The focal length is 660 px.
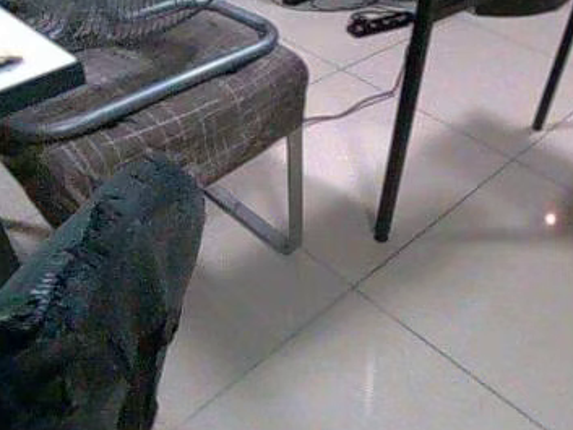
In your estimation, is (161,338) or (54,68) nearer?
(161,338)

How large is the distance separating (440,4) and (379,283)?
0.46 m

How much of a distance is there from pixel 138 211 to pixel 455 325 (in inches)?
39.45

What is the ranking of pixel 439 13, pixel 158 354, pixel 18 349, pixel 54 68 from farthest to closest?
pixel 439 13 > pixel 54 68 > pixel 158 354 > pixel 18 349

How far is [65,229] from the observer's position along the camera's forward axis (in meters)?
0.08

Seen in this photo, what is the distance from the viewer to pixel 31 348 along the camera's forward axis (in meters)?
0.07

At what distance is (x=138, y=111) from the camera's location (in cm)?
79.6

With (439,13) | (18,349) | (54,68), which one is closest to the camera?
(18,349)

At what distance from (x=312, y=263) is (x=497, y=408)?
374mm

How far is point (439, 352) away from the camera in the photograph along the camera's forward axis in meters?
1.00

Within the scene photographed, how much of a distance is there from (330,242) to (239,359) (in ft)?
0.88

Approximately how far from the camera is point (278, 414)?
942mm

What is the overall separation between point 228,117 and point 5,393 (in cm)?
80.8

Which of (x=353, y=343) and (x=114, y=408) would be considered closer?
(x=114, y=408)

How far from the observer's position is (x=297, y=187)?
1049 mm

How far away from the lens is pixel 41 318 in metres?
0.07

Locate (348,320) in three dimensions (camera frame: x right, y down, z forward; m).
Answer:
(0.098, 0.163, 1.044)

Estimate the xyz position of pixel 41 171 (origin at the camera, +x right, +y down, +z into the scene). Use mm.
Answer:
(-264, -50, 758)

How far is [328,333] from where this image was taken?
103.1cm

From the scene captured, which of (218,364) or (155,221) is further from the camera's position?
(218,364)

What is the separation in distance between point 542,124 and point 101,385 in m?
1.48

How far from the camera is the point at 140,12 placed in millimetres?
823

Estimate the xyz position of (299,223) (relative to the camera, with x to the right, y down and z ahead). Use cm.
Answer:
(2.3, 1.3, 109.8)
